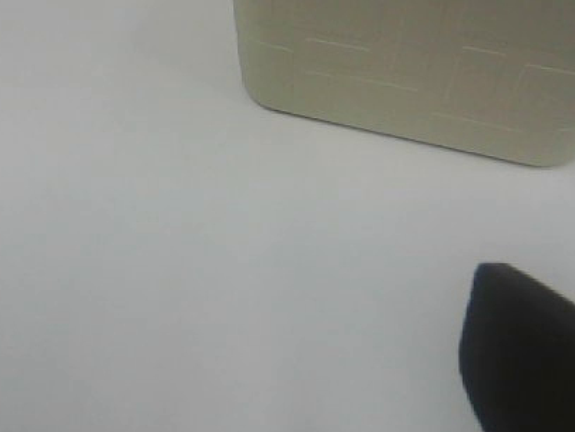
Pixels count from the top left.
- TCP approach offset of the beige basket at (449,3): 23.9 cm
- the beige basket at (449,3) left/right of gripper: right
